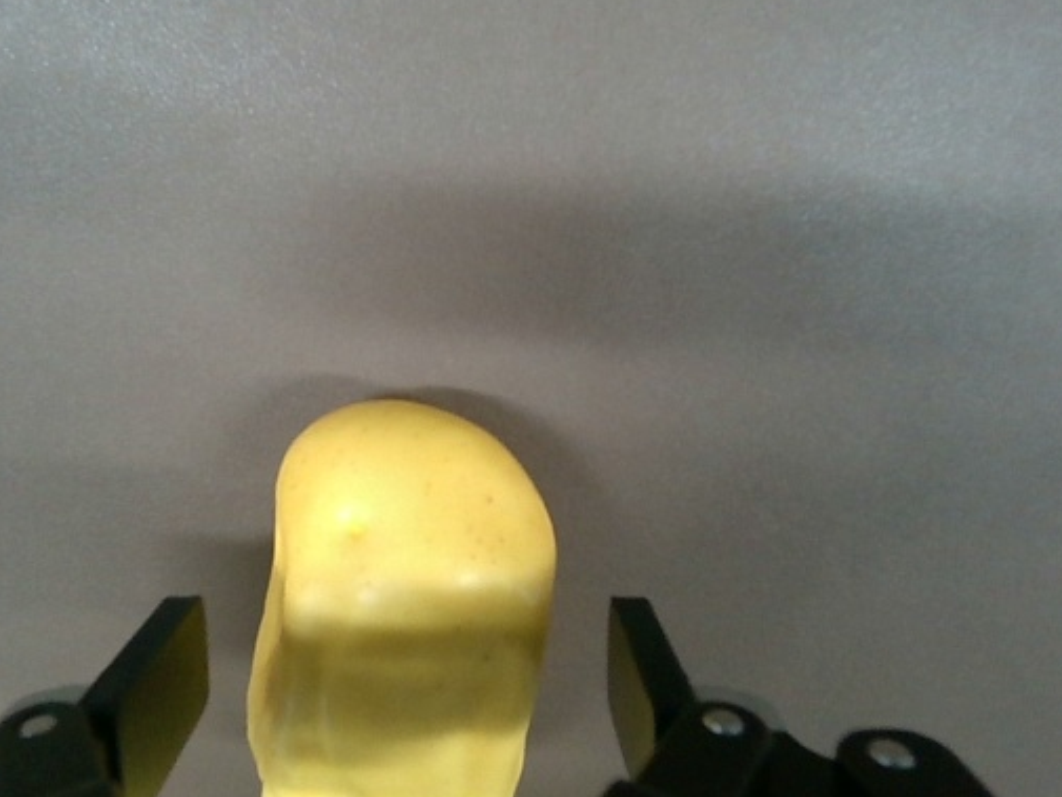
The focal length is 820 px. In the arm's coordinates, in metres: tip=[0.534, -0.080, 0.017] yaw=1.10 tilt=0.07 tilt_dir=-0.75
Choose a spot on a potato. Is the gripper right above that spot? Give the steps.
Potato: at (404, 621)
Spot straight below the gripper: (407, 661)
Error right in the image ~ 0.002 m
Error up in the image ~ 0.025 m
Image right, in the arm's axes = (cos(yaw), sin(yaw)) = (cos(1.10), sin(1.10)) = (0.454, 0.891)
Image up, in the arm's axes = (-sin(yaw), cos(yaw)) = (-0.891, 0.454)
Move = error right * image right + error up * image up = 0.002 * (0.454, 0.891) + 0.025 * (-0.891, 0.454) = (-0.021, 0.013) m
Target = tip + move = (0.534, -0.080) + (-0.021, 0.013) = (0.513, -0.067) m
Length of the move = sqrt((-0.021)**2 + 0.013**2) = 0.025 m
Lined up (within 0.02 m)? 0.025 >= 0.02, so no
